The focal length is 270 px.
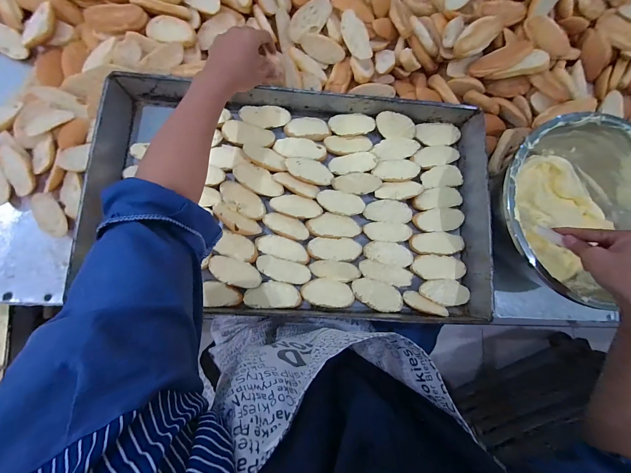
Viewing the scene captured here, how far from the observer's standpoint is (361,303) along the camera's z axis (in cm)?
44.9

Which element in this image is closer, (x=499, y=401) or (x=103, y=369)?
(x=103, y=369)

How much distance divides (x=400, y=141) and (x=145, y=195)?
0.41 metres

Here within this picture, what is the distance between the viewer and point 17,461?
0.13 m

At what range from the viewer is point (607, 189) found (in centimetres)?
47.9

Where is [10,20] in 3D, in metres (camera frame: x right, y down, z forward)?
(-0.512, -0.364, 0.447)

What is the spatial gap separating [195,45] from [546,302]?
764mm

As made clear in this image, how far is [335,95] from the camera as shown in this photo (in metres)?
0.45

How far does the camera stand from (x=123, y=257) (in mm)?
222

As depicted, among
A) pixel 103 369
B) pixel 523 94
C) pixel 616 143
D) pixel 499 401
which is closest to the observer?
pixel 103 369

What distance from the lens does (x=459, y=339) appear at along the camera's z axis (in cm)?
109.7

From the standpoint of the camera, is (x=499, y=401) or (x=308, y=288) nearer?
(x=308, y=288)

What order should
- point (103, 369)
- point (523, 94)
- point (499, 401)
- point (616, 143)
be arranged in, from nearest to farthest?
1. point (103, 369)
2. point (616, 143)
3. point (523, 94)
4. point (499, 401)

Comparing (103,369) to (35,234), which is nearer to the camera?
(103,369)

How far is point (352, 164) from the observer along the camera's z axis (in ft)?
1.56

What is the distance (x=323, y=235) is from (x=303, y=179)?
103 millimetres

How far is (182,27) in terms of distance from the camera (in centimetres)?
44.9

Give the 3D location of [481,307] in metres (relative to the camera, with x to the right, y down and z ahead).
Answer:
(0.264, 0.113, 0.423)

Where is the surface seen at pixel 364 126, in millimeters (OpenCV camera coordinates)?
(88, -199, 480)

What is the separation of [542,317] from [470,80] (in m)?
0.46

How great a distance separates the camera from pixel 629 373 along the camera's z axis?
11.65 inches

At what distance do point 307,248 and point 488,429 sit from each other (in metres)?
0.83

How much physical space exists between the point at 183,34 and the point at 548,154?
0.68 metres
